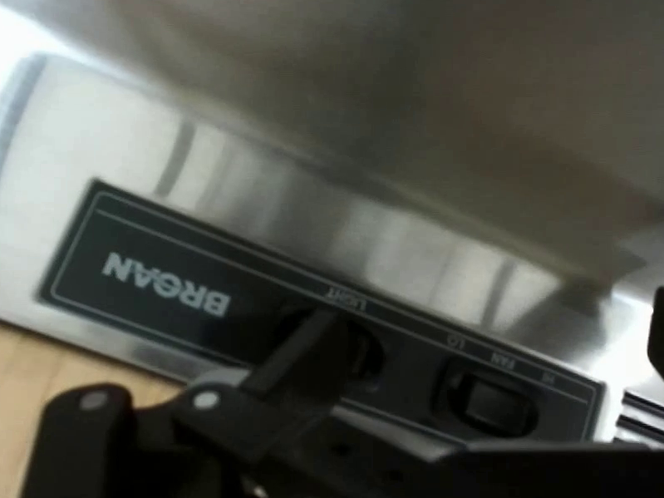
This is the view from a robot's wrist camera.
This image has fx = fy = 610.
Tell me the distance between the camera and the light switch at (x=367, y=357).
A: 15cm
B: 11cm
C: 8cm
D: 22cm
A

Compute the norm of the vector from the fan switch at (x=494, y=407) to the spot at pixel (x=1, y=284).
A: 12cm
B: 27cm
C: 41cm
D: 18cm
A

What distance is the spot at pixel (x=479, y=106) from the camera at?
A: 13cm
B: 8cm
A

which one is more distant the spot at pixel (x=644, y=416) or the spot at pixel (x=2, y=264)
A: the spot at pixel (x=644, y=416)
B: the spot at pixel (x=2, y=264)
A

